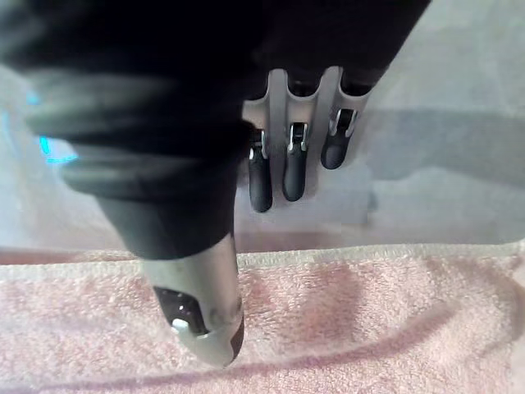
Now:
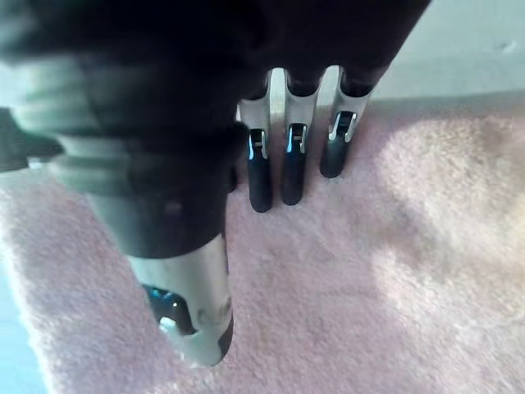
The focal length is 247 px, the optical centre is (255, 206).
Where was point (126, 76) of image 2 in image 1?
on the gripper
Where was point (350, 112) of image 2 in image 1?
on the gripper
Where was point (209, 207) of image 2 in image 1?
on the gripper
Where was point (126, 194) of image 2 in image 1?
on the gripper
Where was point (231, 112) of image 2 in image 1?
on the gripper
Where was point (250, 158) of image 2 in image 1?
on the gripper
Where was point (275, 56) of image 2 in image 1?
on the gripper
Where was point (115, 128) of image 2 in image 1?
on the gripper
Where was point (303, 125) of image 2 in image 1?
on the gripper
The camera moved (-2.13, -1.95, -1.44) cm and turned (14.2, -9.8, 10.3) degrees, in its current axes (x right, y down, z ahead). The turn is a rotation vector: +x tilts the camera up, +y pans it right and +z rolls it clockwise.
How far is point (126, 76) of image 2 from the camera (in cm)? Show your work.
Same point in image 1: it moves with the camera, so can't triangulate
Depth: about 4.1 cm
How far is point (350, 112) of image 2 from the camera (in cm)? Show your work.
Same point in image 1: it moves with the camera, so can't triangulate
Depth: about 12.1 cm
